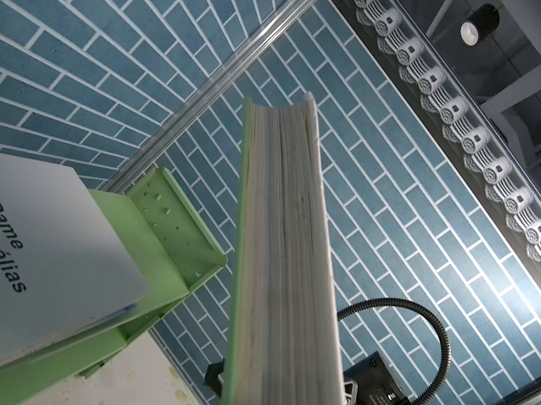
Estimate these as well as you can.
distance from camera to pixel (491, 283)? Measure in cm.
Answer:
64.3
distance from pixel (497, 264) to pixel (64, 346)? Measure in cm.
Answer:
81.8
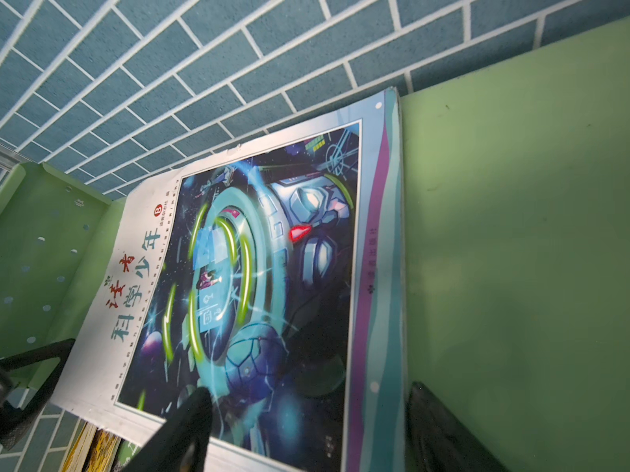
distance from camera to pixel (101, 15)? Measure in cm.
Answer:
31.2
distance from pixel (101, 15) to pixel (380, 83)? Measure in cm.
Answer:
34.1
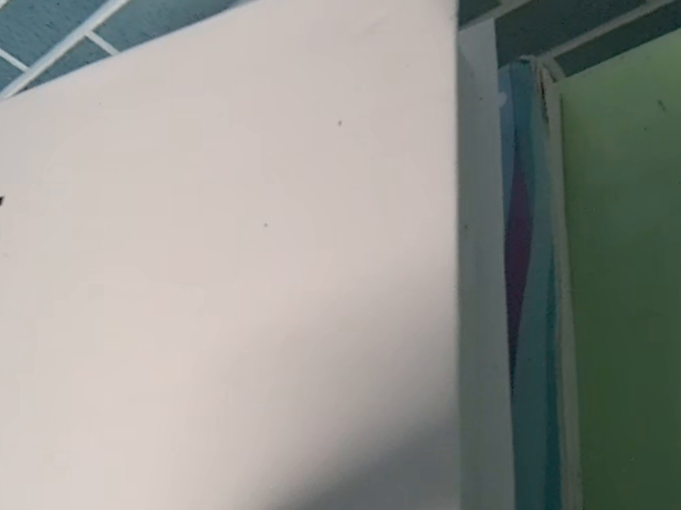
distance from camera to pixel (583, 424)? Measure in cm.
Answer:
13.3
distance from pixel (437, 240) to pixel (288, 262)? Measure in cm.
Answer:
2.6
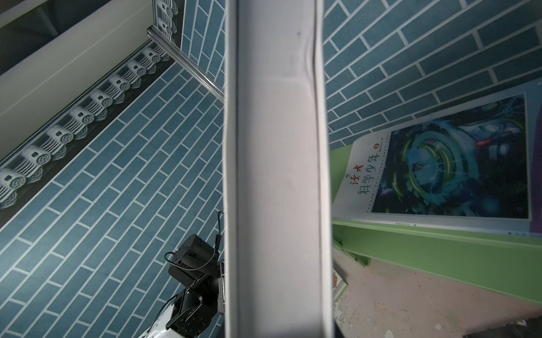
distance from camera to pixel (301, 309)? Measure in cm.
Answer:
8.9
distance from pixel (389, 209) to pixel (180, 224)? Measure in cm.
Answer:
70.1
